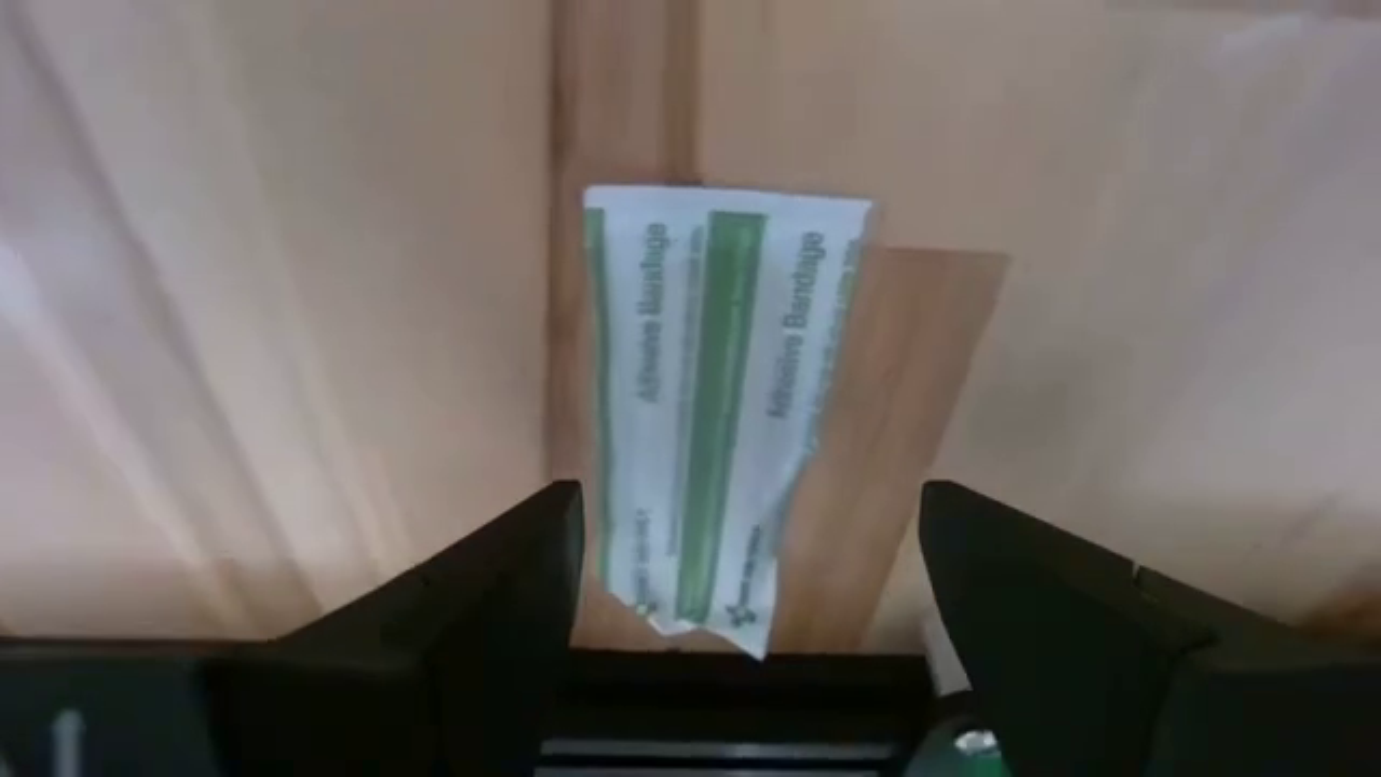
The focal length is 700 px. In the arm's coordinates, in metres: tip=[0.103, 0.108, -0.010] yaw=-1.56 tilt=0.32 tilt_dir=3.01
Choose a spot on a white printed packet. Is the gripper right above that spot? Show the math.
White printed packet: pixel (721, 262)
Where the gripper would land: (760, 487)
Offset right in the picture ≈ -0.007 m
Offset up in the picture ≈ 0.041 m
Picture right, in the arm's axes = (cos(yaw), sin(yaw)) = (cos(-1.56), sin(-1.56)) = (0.011, -1.000)
Picture up, in the arm's axes = (-sin(yaw), cos(yaw)) = (1.000, 0.011)
Move = offset right * picture right + offset up * picture up = -0.007 * (0.011, -1.000) + 0.041 * (1.000, 0.011) = (0.041, 0.007) m
Target = tip + move = (0.103, 0.108) + (0.041, 0.007) = (0.144, 0.115) m
Length of the move = sqrt(0.041^2 + 0.007^2) = 0.042 m
Lined up (within 0.02 m)? 0.042 >= 0.02, so no
